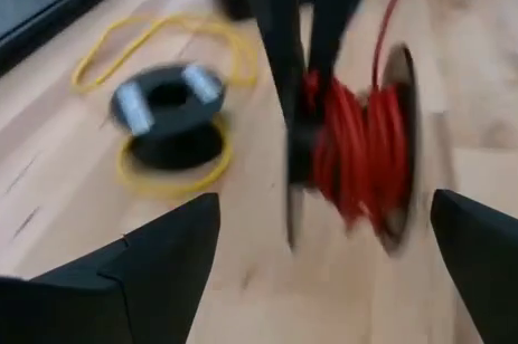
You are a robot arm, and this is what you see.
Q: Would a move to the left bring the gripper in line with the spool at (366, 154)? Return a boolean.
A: false
